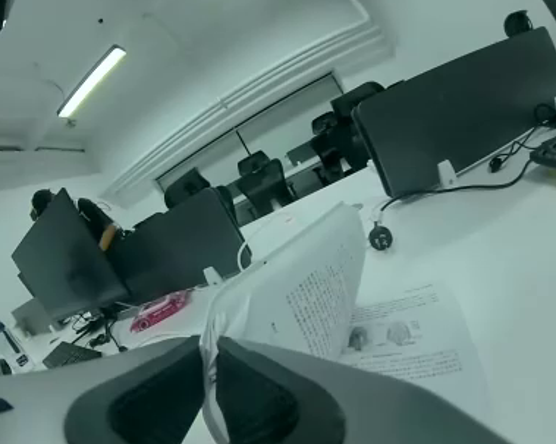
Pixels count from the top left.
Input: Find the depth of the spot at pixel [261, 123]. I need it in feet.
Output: 11.3 ft
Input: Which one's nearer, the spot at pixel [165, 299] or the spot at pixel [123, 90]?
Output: the spot at pixel [165, 299]
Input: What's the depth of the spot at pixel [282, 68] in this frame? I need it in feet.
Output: 8.8 ft
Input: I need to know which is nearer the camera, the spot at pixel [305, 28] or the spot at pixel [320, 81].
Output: the spot at pixel [305, 28]
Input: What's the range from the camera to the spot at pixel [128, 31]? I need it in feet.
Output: 6.0 ft
